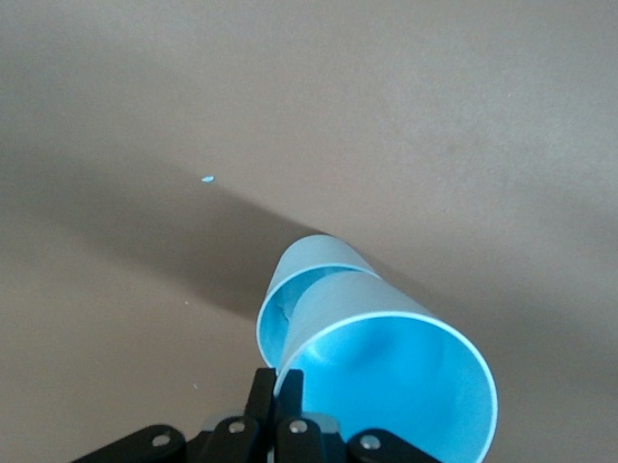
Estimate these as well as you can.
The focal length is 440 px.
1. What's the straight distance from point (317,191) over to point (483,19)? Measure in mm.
139mm
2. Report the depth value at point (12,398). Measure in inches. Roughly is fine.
12in
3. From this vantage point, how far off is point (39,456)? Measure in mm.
329mm
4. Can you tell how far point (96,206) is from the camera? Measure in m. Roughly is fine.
0.28m
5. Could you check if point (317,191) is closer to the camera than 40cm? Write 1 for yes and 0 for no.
1
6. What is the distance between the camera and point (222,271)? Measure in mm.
293mm
